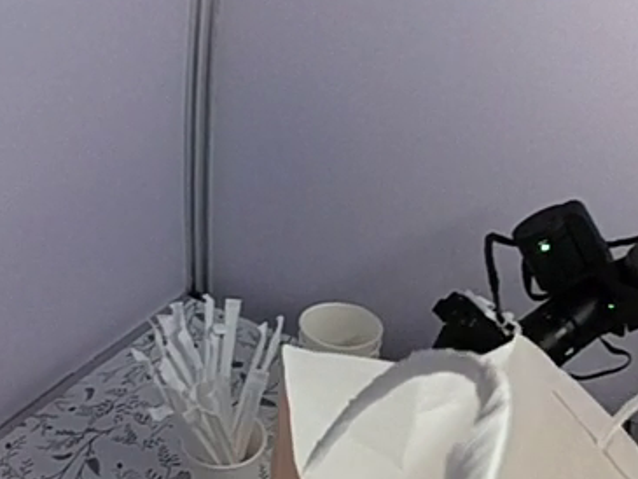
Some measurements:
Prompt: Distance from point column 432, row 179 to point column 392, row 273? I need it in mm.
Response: Approximately 161mm

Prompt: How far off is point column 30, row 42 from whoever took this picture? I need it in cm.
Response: Approximately 61cm

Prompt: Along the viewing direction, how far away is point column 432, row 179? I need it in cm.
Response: Approximately 79cm

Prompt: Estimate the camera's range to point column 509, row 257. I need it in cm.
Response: Approximately 75cm

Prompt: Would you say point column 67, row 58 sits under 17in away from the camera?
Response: Nope

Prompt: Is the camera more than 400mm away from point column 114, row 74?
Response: Yep

